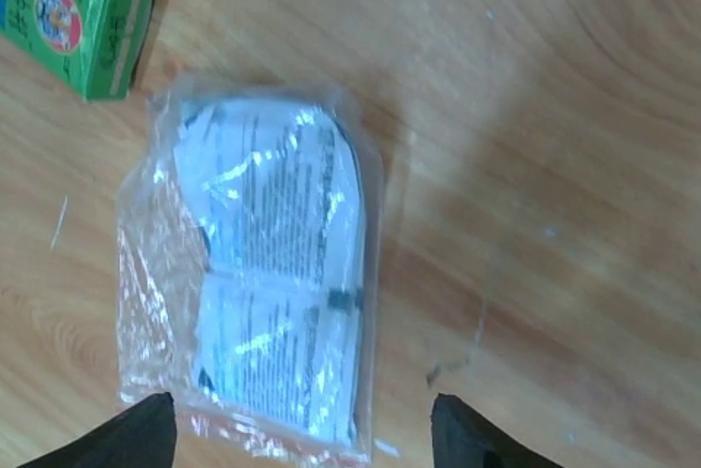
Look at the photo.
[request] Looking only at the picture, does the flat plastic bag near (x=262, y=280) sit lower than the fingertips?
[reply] no
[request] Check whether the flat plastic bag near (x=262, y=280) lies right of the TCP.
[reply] no
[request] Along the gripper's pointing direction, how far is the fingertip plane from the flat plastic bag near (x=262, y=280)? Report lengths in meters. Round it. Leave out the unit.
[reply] 0.04
